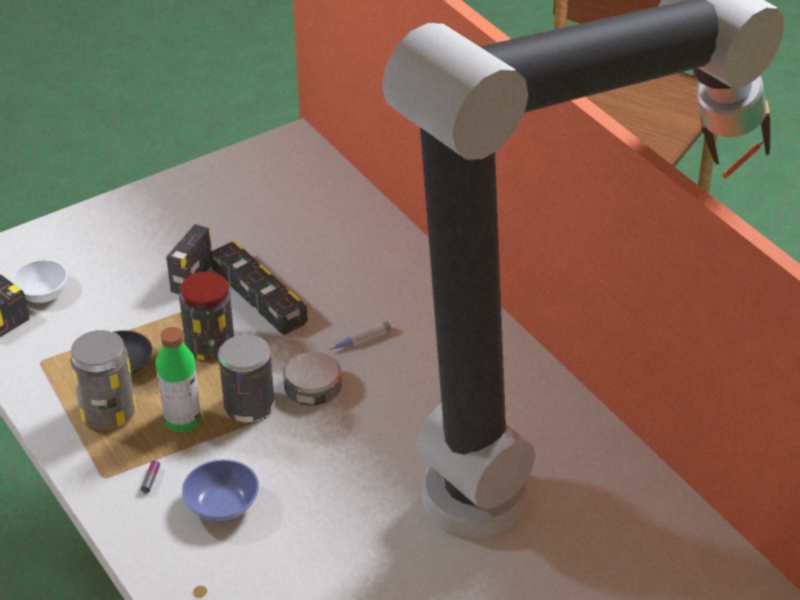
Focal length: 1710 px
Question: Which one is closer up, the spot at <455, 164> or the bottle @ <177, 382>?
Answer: the spot at <455, 164>

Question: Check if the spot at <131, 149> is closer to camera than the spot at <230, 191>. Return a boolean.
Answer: false

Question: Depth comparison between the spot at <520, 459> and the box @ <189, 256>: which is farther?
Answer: the box @ <189, 256>

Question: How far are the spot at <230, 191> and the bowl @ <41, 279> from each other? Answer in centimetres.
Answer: roughly 36 cm

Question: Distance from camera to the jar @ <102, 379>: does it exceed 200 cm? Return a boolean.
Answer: true

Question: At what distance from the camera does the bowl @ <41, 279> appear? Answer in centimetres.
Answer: roughly 269 cm

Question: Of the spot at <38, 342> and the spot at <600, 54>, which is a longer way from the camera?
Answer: the spot at <38, 342>

